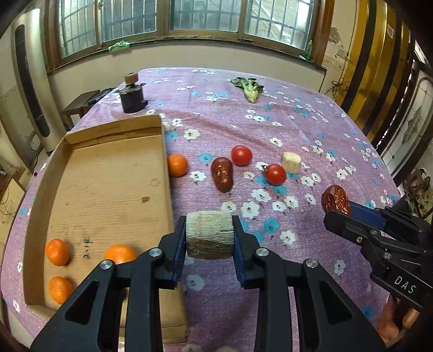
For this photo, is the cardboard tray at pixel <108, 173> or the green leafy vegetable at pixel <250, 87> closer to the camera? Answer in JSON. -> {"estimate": "cardboard tray"}
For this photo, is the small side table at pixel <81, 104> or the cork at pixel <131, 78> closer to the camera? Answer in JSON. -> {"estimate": "cork"}
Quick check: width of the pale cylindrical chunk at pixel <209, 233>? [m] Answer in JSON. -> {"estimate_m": 0.029}
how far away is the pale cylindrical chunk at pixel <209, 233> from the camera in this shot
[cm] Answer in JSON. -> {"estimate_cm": 9.7}
